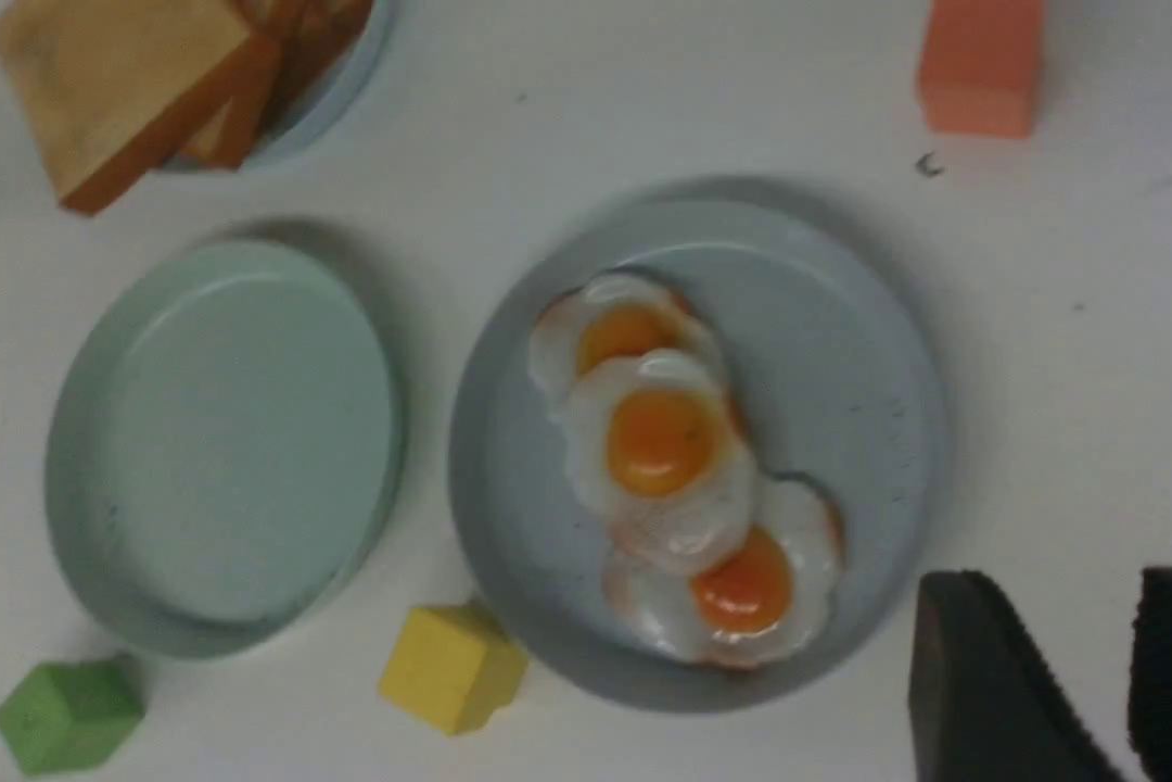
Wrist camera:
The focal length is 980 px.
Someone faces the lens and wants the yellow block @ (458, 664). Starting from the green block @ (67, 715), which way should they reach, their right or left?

left

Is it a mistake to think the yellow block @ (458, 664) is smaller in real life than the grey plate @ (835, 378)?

no

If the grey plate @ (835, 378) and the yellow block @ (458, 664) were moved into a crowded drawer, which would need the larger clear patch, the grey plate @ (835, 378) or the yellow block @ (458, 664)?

the grey plate

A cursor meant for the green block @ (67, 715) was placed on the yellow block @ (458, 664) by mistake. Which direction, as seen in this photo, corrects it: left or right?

left

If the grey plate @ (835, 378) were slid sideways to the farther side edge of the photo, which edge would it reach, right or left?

left

